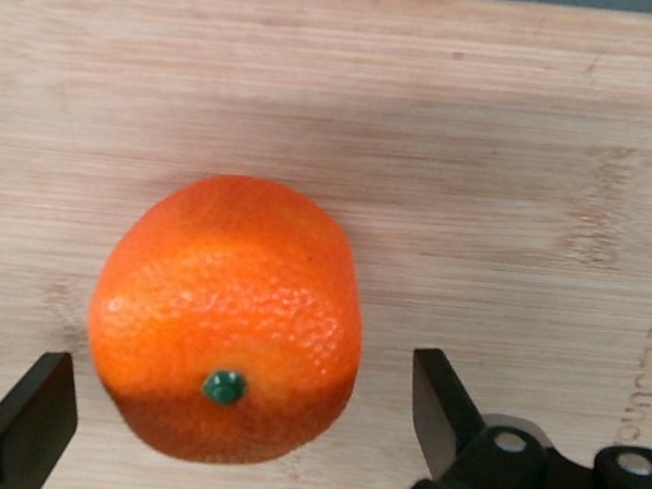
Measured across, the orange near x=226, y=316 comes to 6.2 centimeters.
